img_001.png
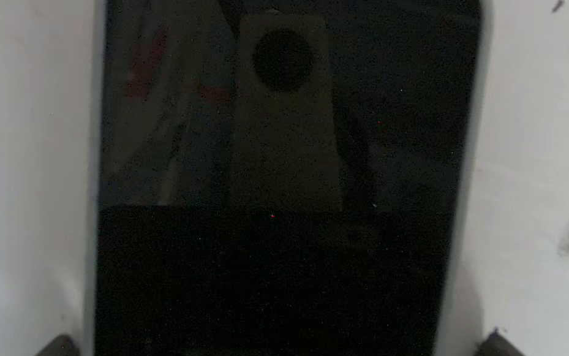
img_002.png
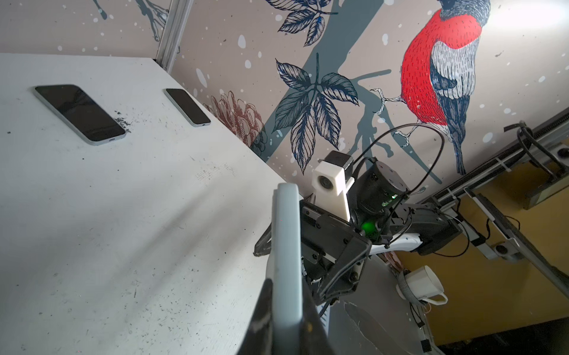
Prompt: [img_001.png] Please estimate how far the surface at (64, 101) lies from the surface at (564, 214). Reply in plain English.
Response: The surface at (64, 101) and the surface at (564, 214) are 11.1 centimeters apart.

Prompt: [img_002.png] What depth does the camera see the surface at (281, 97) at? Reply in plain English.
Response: Looking through the camera, the surface at (281, 97) is about 66.7 centimeters away.

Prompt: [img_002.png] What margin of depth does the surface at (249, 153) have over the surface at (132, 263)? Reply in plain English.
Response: Relative to the surface at (132, 263), the surface at (249, 153) is further back by 38.1 centimeters.

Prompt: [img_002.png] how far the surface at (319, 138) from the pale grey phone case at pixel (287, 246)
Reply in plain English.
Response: Taking depth into account, the surface at (319, 138) and the pale grey phone case at pixel (287, 246) are 63.7 centimeters apart.

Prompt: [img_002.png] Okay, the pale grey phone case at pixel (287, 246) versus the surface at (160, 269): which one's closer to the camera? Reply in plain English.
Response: Measured from the camera, the closer of the pale grey phone case at pixel (287, 246) and the surface at (160, 269) is the pale grey phone case at pixel (287, 246).

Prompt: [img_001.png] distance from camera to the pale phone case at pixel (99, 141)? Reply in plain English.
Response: Measured from the camera, the pale phone case at pixel (99, 141) is 8.0 centimeters away.

